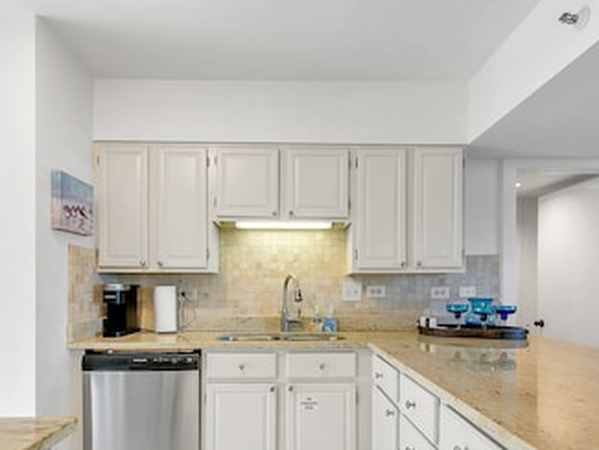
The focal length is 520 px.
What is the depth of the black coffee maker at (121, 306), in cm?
323.0
